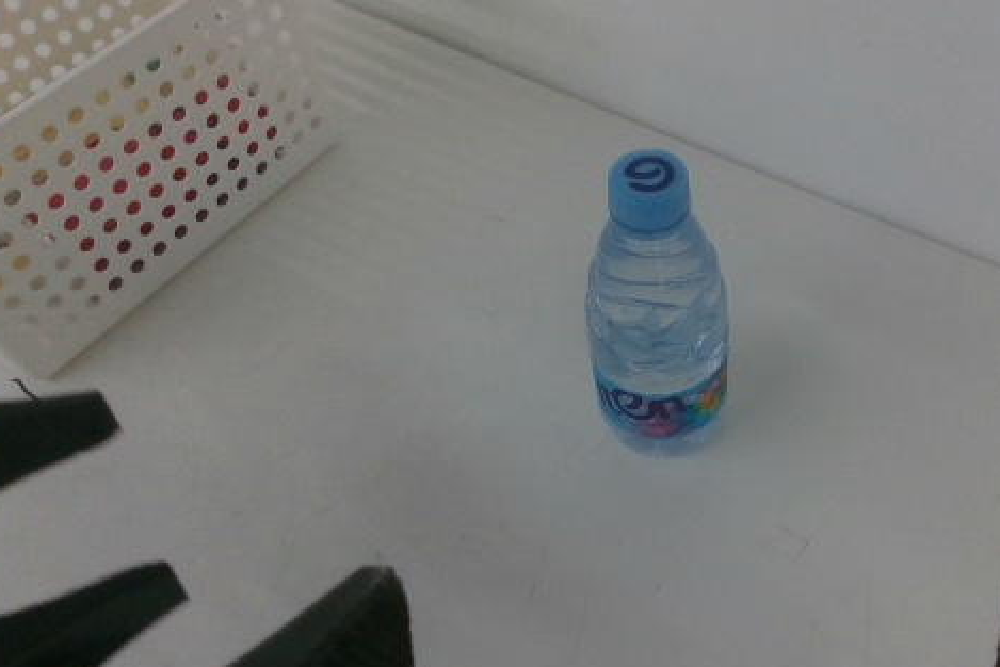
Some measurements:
The bottle located at (x=657, y=310) has a width of 6.0 cm.
Comparing the dustbin located at (x=143, y=150) with the bottle located at (x=657, y=310), the nearer to the camera is the bottle.
The Euclidean distance from the bottle located at (x=657, y=310) to the dustbin located at (x=143, y=150) measures 29.2 cm.
